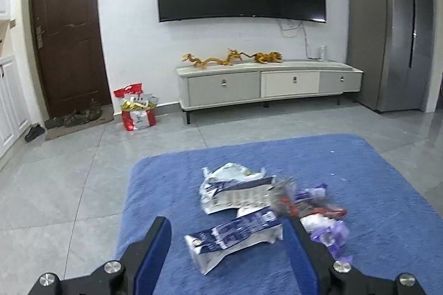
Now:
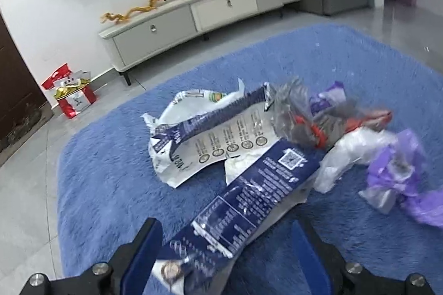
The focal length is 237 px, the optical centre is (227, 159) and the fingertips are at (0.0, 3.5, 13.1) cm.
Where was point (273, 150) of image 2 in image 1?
[263, 209]
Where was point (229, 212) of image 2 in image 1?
[231, 230]
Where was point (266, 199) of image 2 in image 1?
[251, 230]
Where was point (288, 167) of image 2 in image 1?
[265, 219]
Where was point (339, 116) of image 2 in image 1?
[311, 204]
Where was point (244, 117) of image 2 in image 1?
[258, 189]
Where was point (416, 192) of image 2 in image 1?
[334, 256]
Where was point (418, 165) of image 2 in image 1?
[338, 241]
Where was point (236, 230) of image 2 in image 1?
[231, 238]
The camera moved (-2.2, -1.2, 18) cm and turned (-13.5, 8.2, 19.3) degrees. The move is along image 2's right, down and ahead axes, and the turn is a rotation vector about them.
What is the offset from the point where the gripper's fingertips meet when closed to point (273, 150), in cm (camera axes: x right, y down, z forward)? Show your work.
In image 1: (263, 209)
Lens distortion: small
Corrected for the turn = (263, 209) rotated by (13.5, -8.2, -19.3) degrees = (234, 144)
Shift in x = 234 − 273 = -39 px
Pixels from centre = 234 − 227 = 7 px
Depth = (focal length × move right − pixels from centre × move ahead) / shift = (237 × (-2.2) − 7 × 18) / (-39) = (-521.4 − 126) / (-39) = -647.4 / (-39) = 16.6 cm
Right of the camera = (x − centre x) × depth / focal length = (273 − 227) × 16.6 / 237 = 3.2 cm
Down from the camera = (y − centre y) × depth / focal length = (150 − 159) × 16.6 / 237 = -0.6 cm
From the fingertips = (right, down, depth) − fingertips = (3.2, -0.6, 16.6) − (0.0, 3.5, 13.1) = (3.2, -4.1, 3.5) cm
Would closing now pinch that exact spot? no
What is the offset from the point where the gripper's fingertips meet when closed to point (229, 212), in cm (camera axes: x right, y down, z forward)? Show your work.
In image 1: (231, 230)
Lens distortion: too large to triangulate
Depth ≈ 16.0 cm
Right of the camera = (x − centre x) × depth / focal length = (229 − 227) × 16.0 / 237 = 0.1 cm
Down from the camera = (y − centre y) × depth / focal length = (212 − 159) × 16.0 / 237 = 3.6 cm
From the fingertips = (right, down, depth) − fingertips = (0.1, 3.6, 16.0) − (0.0, 3.5, 13.1) = (0.1, 0.1, 2.9) cm
Would closing now pinch that exact spot? no
